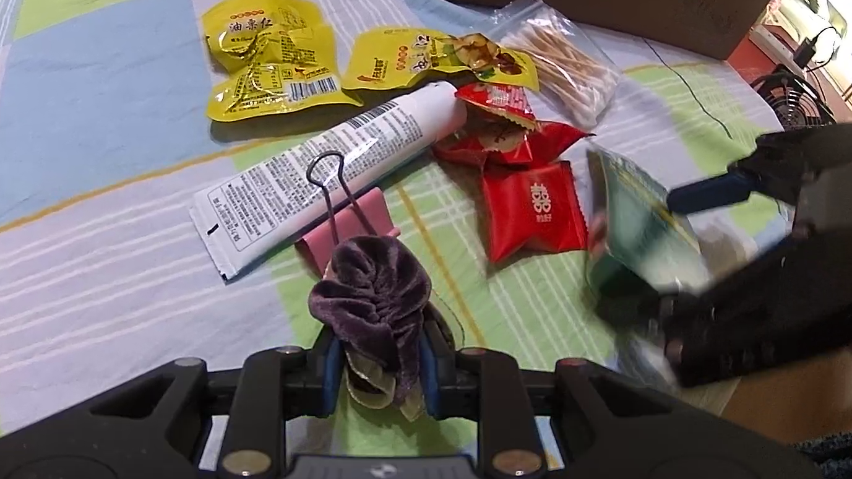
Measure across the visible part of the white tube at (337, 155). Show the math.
Real size ≈ 13.7 cm
Edge pixels: (204, 242), (450, 83)
Apparent size = √((450 − 204)² + (242 − 83)²) = 293 px
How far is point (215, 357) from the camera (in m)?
0.169
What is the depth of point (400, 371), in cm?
13.3
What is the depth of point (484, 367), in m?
0.094
